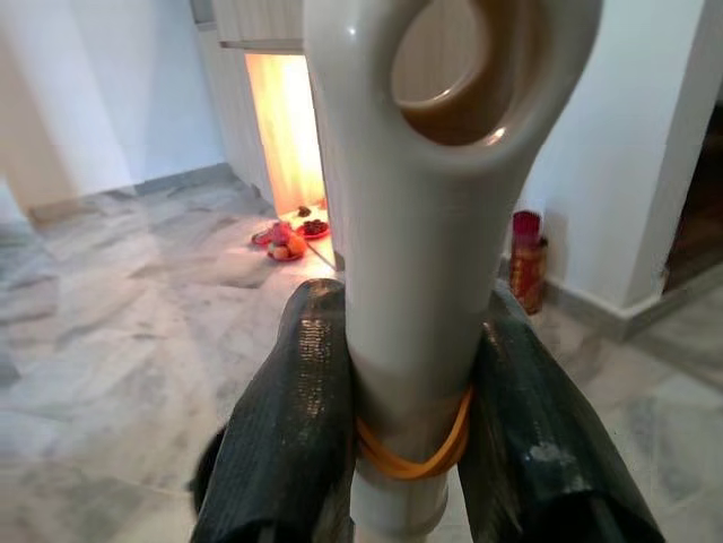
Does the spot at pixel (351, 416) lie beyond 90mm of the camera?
no
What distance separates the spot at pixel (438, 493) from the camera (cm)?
8.9cm.
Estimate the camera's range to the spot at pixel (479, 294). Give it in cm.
Roughly 6.2cm from the viewpoint.
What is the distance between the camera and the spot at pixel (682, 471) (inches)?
The camera is 35.5in from the spot at pixel (682, 471).
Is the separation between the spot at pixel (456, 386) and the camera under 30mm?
no
